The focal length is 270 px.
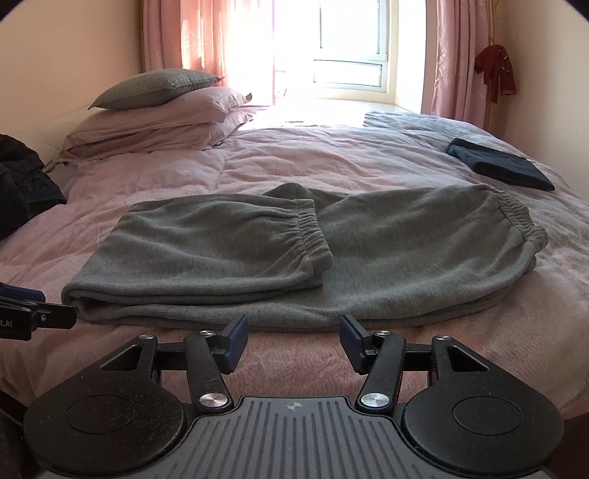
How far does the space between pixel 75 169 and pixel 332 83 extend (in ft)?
8.19

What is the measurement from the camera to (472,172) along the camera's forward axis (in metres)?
0.58

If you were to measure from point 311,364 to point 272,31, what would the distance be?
79.53 inches

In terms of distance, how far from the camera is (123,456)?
3.4 cm

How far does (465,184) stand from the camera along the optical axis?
50.8 centimetres

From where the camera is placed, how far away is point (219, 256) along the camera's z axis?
0.30 metres

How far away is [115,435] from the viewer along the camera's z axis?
38mm

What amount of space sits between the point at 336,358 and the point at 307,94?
9.215 feet

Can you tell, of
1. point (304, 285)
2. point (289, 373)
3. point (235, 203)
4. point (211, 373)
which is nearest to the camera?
point (211, 373)

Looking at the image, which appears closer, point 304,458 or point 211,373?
point 304,458

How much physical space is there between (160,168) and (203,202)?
360mm

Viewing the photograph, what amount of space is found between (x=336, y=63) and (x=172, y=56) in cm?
158.9

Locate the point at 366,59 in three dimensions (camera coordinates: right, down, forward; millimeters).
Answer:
(726, -1955, 2156)

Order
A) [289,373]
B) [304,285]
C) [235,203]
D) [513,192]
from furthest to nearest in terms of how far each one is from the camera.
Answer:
[513,192] > [235,203] > [304,285] > [289,373]

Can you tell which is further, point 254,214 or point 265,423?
point 254,214

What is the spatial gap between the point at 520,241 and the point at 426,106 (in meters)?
2.04

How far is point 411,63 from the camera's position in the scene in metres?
1.80

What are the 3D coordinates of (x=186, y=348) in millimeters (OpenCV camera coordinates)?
(-36, 31, 83)

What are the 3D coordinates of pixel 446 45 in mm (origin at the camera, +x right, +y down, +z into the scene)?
(1116, -1533, 1323)

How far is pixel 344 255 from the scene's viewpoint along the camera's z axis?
0.977ft

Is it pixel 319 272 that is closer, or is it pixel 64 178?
pixel 319 272

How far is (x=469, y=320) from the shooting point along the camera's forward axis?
8.77 inches

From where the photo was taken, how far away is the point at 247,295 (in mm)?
237
